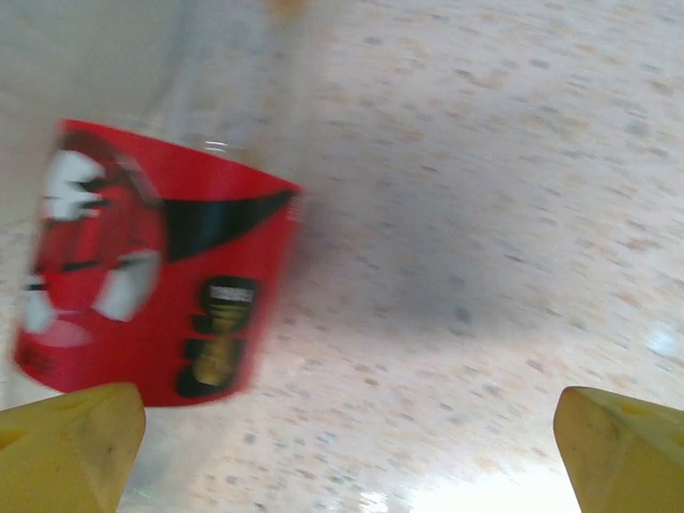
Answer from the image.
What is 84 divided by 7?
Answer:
84 divided by 7 is 12.
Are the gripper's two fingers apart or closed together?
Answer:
apart
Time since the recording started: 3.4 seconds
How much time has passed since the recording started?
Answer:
3.4 seconds have passed since the recording started.
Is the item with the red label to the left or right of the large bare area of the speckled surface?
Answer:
left
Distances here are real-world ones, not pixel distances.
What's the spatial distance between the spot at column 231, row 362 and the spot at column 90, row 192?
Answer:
56 mm.
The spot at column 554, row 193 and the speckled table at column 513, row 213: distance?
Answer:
15 mm.
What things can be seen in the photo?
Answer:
clear container with a red label, speckled surface, yellow gripper fingers
